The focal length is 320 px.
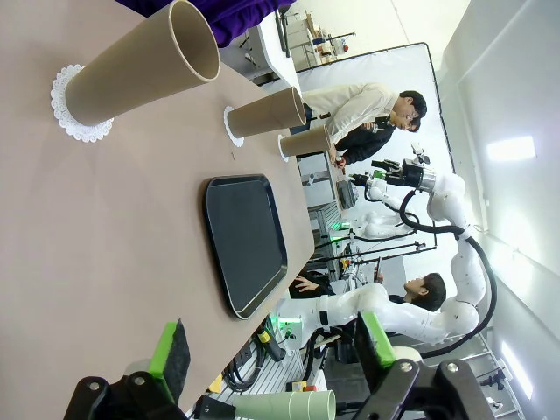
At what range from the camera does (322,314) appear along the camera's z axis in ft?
3.423

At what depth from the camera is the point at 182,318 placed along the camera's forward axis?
0.405 metres

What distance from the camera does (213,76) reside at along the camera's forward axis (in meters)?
0.271

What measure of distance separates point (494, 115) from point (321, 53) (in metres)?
2.421

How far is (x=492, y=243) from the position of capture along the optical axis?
3.363 m

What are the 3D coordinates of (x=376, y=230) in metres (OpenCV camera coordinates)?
(0.790, 0.138, 2.446)

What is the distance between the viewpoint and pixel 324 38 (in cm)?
373.0

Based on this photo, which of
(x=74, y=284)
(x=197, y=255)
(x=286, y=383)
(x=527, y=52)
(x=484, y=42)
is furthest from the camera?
(x=484, y=42)

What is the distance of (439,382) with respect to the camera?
0.086 m

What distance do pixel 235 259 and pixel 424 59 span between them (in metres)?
3.523

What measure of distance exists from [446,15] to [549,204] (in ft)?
10.360

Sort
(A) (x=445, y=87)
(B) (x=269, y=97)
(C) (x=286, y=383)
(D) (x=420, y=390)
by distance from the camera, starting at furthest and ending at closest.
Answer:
(A) (x=445, y=87)
(C) (x=286, y=383)
(B) (x=269, y=97)
(D) (x=420, y=390)

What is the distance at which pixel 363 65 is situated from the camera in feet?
10.429

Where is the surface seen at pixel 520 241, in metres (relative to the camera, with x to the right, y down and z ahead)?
(2.572, 0.305, 2.656)

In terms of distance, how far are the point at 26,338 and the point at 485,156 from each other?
158.85 inches

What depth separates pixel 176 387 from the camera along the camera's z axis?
0.340 feet

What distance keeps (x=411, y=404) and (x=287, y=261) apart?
74.8 centimetres

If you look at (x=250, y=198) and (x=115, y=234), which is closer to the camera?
(x=115, y=234)

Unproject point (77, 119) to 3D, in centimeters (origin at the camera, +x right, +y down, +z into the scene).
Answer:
(-21.5, -10.1, 28.3)

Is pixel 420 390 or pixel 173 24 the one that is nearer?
pixel 420 390

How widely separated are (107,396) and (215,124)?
59.1cm

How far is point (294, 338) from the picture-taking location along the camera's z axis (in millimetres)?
1077
